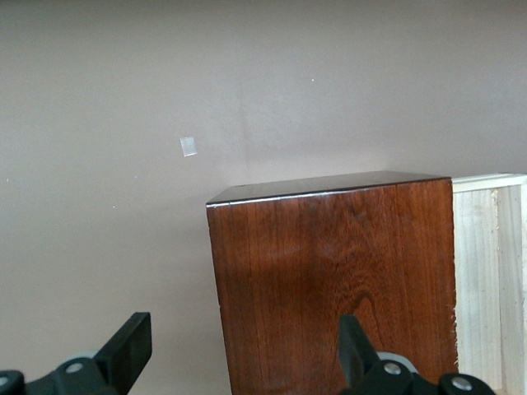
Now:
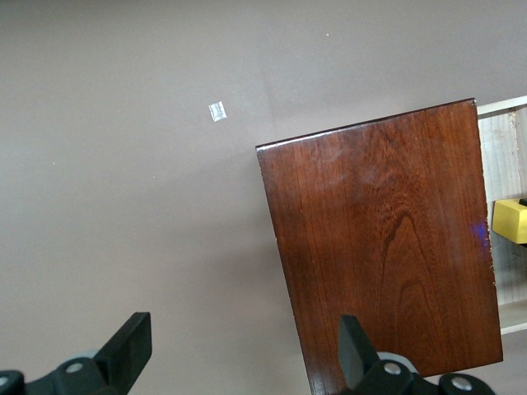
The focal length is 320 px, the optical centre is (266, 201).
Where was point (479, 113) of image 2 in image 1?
[456, 191]
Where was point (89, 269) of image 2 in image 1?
[32, 297]
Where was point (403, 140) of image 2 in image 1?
[370, 215]
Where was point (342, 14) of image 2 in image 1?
[330, 61]
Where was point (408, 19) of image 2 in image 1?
[398, 74]
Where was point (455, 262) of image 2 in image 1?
[416, 353]
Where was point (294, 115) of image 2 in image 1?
[269, 159]
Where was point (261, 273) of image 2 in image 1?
[218, 321]
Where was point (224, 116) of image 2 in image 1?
[195, 152]
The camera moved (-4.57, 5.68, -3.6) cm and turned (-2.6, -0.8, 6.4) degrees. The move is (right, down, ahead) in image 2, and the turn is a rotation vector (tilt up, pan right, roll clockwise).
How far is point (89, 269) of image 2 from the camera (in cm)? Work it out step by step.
In image 1: (32, 297)
Lens distortion: small
With the camera's turn undone = (32, 297) rotated by (2.6, 0.8, -6.4) degrees = (53, 305)
Disparity in x = 53 - 89 = -36 px
Pixels from centre = 53 - 266 = -213 px
Depth = (focal length * move right - pixels from centre * move ahead) / disparity = (320 * (-4.57) - (-213) * (-3.6)) / (-36) = (-1462.4 - 766.8) / (-36) = -2229.2 / (-36) = 61.9 cm
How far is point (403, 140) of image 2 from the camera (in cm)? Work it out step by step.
In image 1: (370, 215)
Lens distortion: small
With the camera's turn undone = (370, 215) rotated by (2.6, 0.8, -6.4) degrees = (375, 189)
Disparity in y = 189 - 140 = 49 px
Pixels from centre = 189 - 201 = -12 px
Depth = (focal length * move down - pixels from centre * move ahead) / disparity = (320 * 5.68 - (-12) * (-3.6)) / 49 = (1817.6 - 43.2) / 49 = 1774.4 / 49 = 36.2 cm
